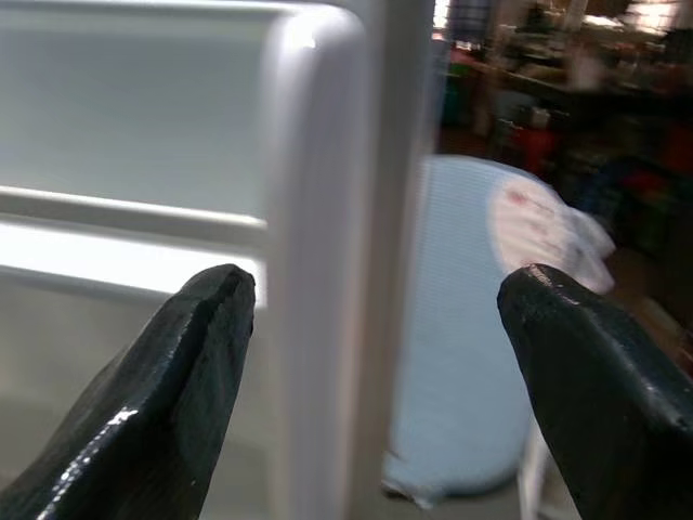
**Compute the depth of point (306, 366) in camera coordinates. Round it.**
8 inches

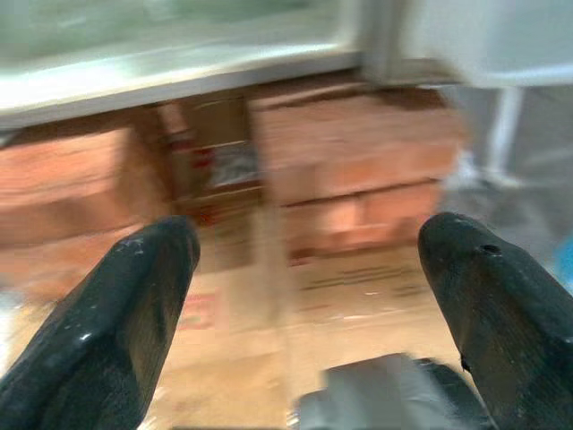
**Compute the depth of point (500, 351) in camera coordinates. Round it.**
3 inches

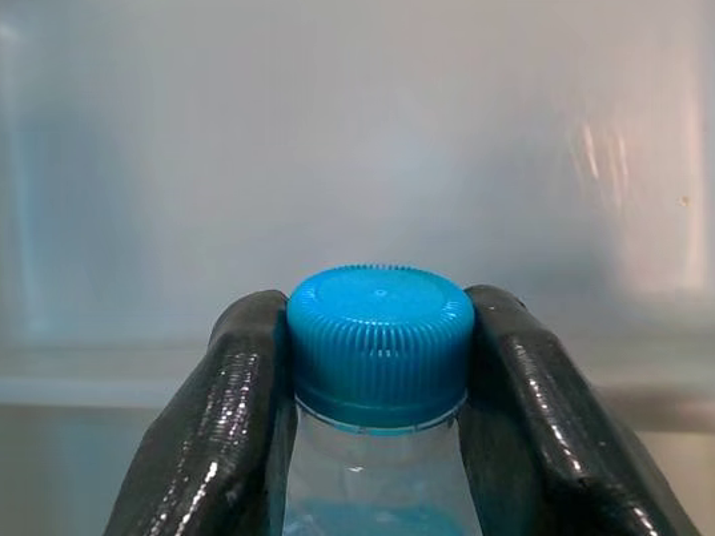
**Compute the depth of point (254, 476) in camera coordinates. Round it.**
2 inches

